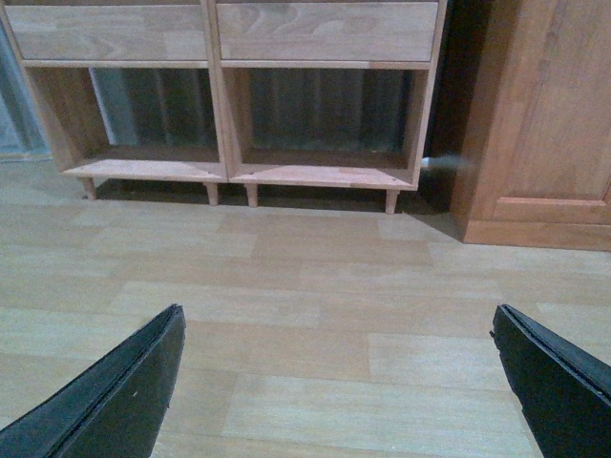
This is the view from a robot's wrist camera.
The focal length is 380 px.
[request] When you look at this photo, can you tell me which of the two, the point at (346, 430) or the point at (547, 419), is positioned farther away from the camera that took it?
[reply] As for the point at (346, 430) and the point at (547, 419), the farther away is the point at (346, 430).
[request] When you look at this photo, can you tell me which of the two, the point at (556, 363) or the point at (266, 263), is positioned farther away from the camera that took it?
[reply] As for the point at (556, 363) and the point at (266, 263), the farther away is the point at (266, 263).
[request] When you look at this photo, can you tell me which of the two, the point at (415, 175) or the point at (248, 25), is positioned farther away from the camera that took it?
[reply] As for the point at (415, 175) and the point at (248, 25), the farther away is the point at (415, 175).
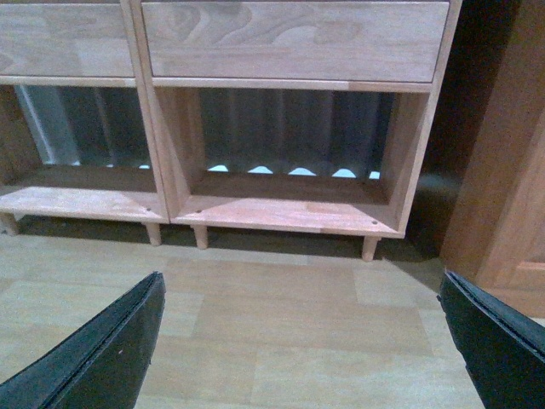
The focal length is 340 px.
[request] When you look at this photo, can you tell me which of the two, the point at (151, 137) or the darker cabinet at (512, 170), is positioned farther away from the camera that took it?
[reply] As for the point at (151, 137) and the darker cabinet at (512, 170), the farther away is the point at (151, 137).
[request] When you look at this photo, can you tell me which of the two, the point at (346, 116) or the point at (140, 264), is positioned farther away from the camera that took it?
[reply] As for the point at (346, 116) and the point at (140, 264), the farther away is the point at (346, 116).
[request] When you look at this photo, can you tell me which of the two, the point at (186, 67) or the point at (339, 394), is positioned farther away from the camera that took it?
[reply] As for the point at (186, 67) and the point at (339, 394), the farther away is the point at (186, 67).
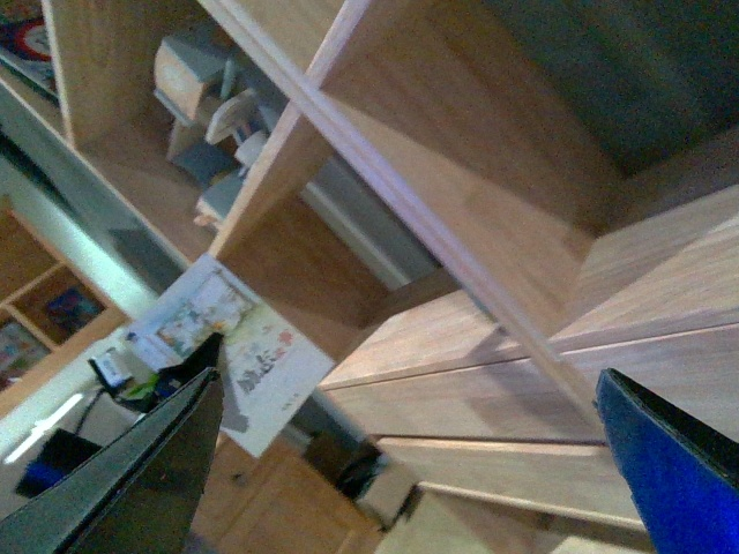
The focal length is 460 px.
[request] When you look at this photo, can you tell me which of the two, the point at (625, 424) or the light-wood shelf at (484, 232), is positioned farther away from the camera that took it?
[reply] As for the point at (625, 424) and the light-wood shelf at (484, 232), the farther away is the light-wood shelf at (484, 232).
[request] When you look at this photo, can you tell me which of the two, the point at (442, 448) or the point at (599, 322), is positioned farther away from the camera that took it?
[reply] As for the point at (442, 448) and the point at (599, 322), the farther away is the point at (442, 448).
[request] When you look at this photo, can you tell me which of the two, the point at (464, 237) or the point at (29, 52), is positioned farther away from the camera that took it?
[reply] As for the point at (464, 237) and the point at (29, 52), the farther away is the point at (29, 52).
